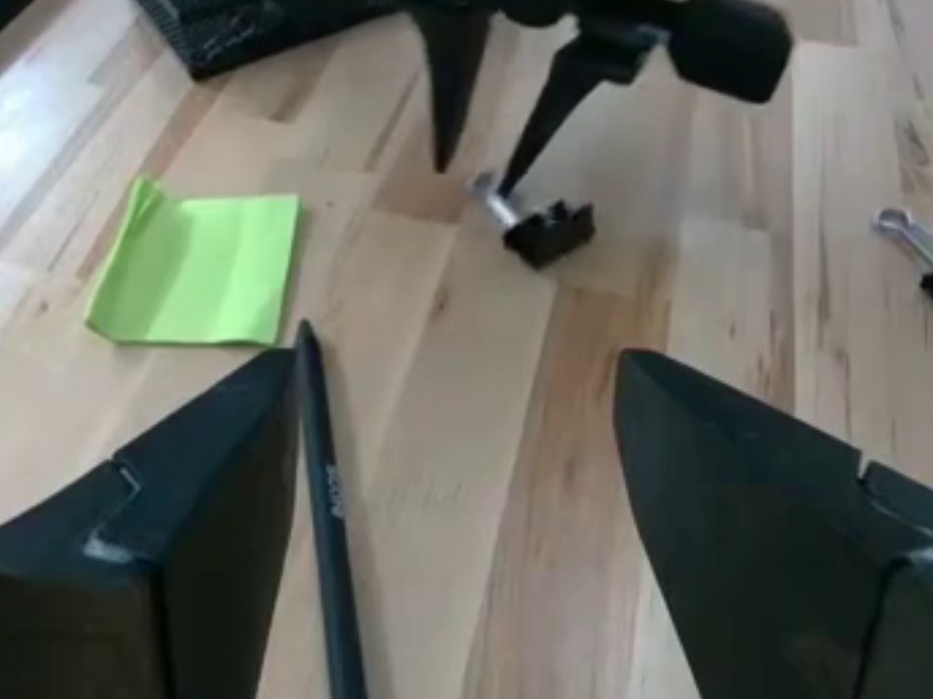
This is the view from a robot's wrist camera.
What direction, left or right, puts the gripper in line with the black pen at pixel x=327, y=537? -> left
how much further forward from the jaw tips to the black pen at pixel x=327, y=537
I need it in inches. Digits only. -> 5.0
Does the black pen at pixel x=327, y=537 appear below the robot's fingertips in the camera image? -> yes
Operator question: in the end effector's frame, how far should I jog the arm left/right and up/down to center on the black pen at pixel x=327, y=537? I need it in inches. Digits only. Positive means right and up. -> (-1.2, -4.9)
